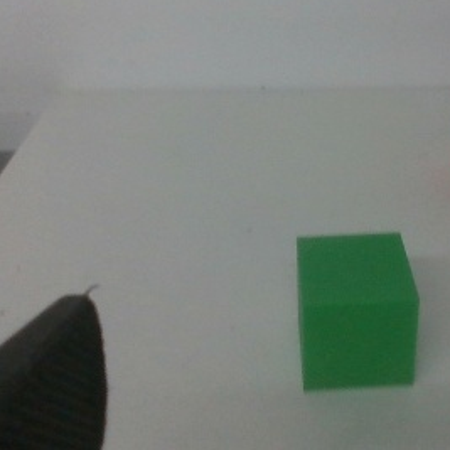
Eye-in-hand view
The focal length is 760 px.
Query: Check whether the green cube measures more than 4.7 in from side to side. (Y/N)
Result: N
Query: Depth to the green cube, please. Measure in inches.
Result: 13.3 in
